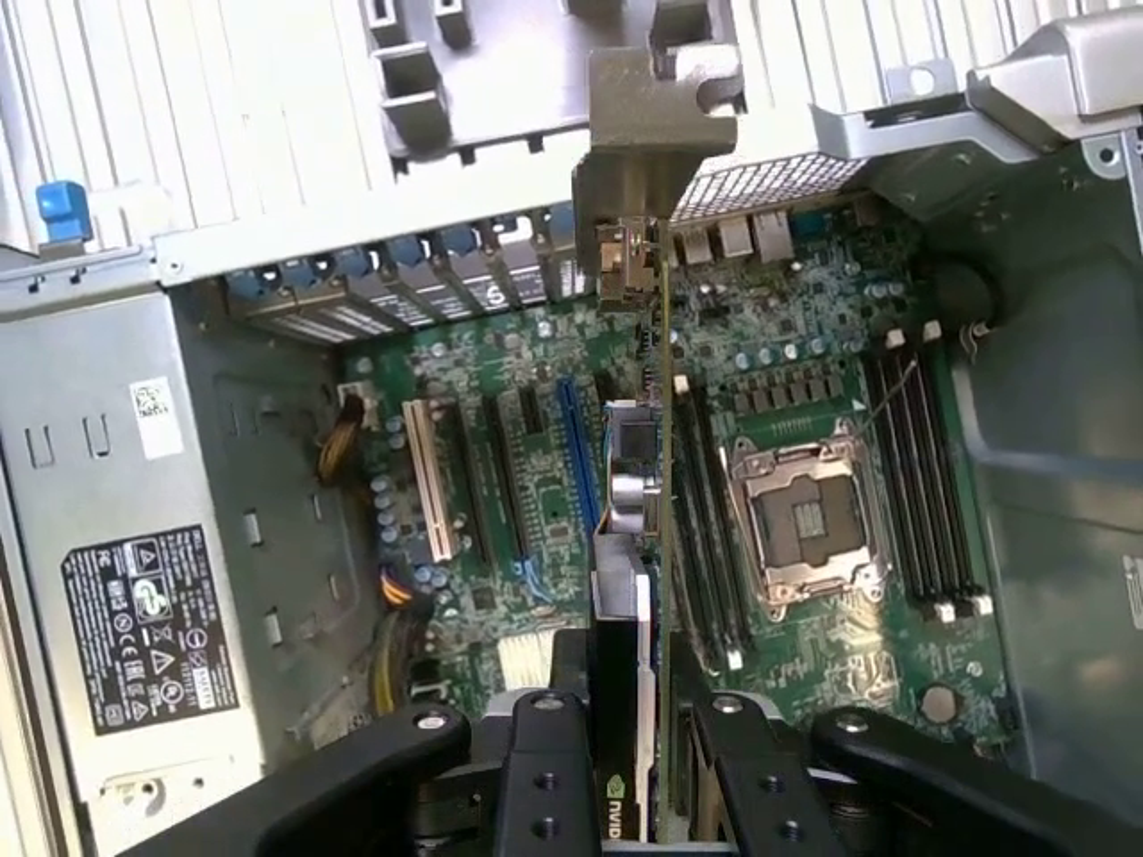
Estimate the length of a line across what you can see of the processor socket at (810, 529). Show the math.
Physical size: about 8.1 cm
Opposite edges: (792, 447), (824, 593)
Size in pixels = sqrt((824 - 792)^2 + (593 - 447)^2) = 149 px
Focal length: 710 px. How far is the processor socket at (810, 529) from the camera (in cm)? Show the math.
Distance = focal length * physical size / size in pixels = 710 * 8.1 / 149 = 38.6 cm
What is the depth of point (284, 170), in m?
0.400
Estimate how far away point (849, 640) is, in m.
0.383
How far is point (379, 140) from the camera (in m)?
0.399
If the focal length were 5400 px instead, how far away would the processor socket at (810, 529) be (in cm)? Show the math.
Distance = focal length * physical size / size in pixels = 5400 * 8.1 / 149 = 293.6 cm
